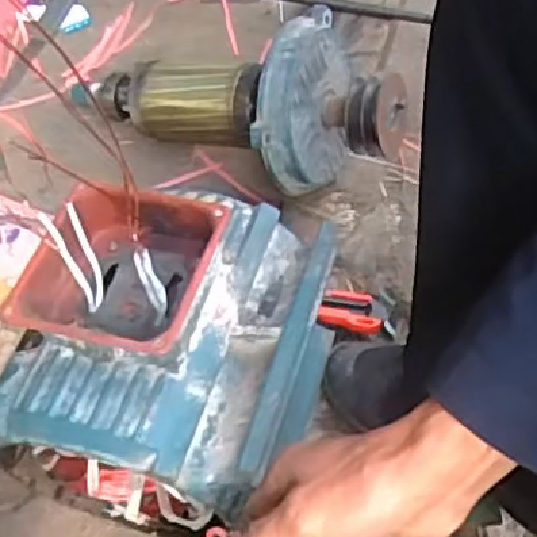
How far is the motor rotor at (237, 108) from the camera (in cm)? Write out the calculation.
Edges: (70, 91), (406, 125)
Real span ≈ 31.7 cm
Apparent span = √((406 − 70)² + (125 − 91)²) = 338 px
Focal length ≈ 800 px
Distance = focal length × real span / apparent span = 800 × 31.7 / 338 = 75.0 cm
